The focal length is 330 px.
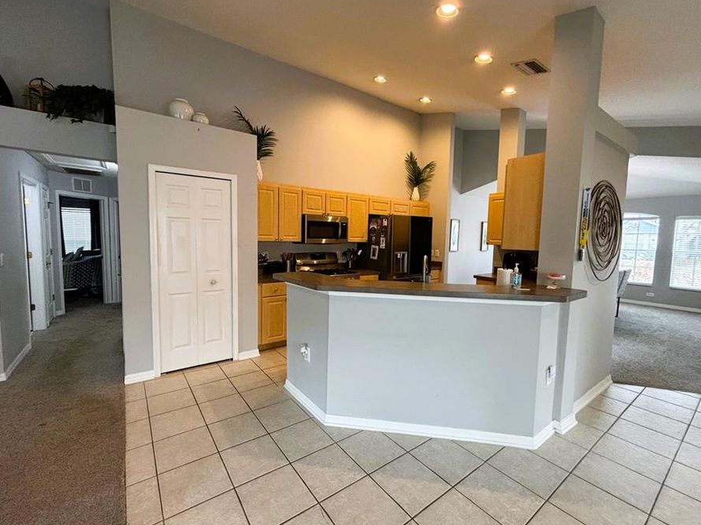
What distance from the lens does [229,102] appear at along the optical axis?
3907mm

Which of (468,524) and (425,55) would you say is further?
(425,55)

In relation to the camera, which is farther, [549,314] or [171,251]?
[171,251]

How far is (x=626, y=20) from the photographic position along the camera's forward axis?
9.37 ft

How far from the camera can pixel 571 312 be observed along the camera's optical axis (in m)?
2.55

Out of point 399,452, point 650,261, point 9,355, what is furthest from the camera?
point 650,261

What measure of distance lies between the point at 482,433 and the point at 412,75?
414 centimetres

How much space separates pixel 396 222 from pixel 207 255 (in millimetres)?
2859

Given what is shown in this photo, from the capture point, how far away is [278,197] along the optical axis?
4.16m

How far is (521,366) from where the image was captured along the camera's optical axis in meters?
2.34

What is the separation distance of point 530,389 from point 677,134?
5716 millimetres

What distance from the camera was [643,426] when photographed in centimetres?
275

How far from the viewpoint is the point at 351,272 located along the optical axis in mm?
4805

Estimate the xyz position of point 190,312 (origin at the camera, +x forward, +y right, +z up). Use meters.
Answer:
(3.45, -1.72, -0.53)

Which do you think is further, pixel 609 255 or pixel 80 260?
pixel 80 260

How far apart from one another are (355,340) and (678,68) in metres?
4.59

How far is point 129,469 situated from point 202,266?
6.38 ft

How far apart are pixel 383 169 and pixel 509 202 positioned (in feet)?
8.95

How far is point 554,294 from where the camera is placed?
7.56 feet

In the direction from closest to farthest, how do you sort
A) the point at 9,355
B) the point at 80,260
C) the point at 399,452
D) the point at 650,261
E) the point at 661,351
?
the point at 399,452
the point at 9,355
the point at 661,351
the point at 80,260
the point at 650,261

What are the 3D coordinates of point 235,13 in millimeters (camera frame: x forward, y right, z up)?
(3144, -1126, 2433)

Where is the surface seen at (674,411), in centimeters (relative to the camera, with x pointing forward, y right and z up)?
(304, 290, -133)

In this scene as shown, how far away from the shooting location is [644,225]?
8.15m
